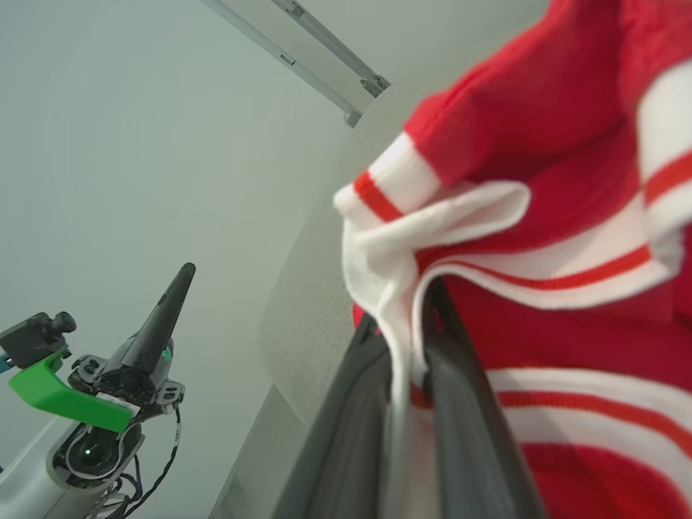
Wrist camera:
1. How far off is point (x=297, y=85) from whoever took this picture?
About 35.9 inches
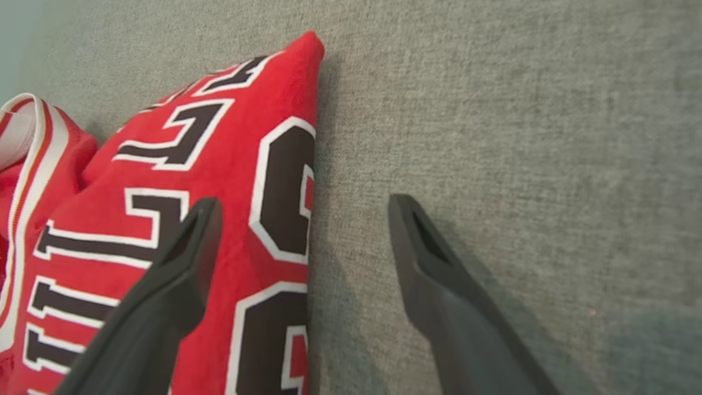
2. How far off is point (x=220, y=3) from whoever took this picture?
About 7.3 inches
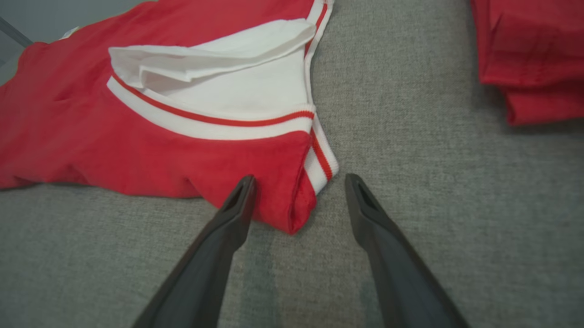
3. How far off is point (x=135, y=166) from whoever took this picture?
About 5.3 inches
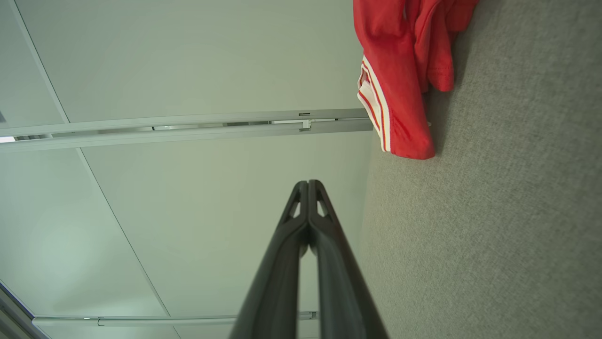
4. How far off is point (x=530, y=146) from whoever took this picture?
About 4.9 inches
